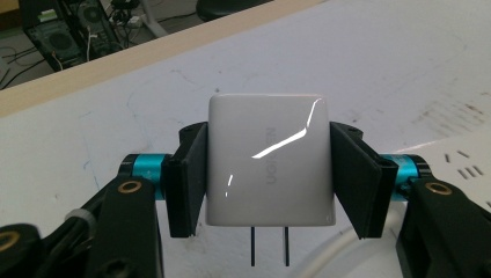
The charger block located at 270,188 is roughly 4.0 cm across.
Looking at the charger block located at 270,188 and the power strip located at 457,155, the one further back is the power strip.
